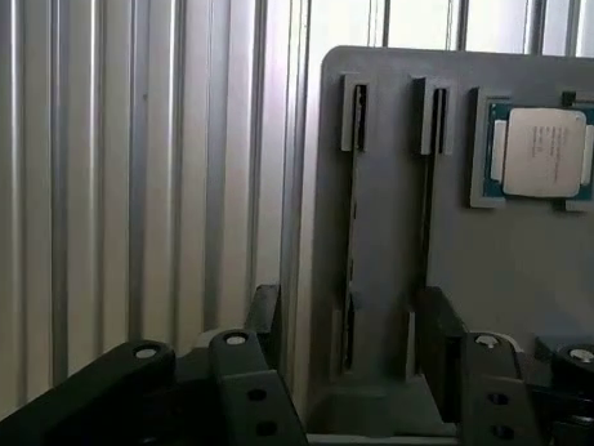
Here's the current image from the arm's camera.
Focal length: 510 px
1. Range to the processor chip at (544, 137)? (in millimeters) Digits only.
238
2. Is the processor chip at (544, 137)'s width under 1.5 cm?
No
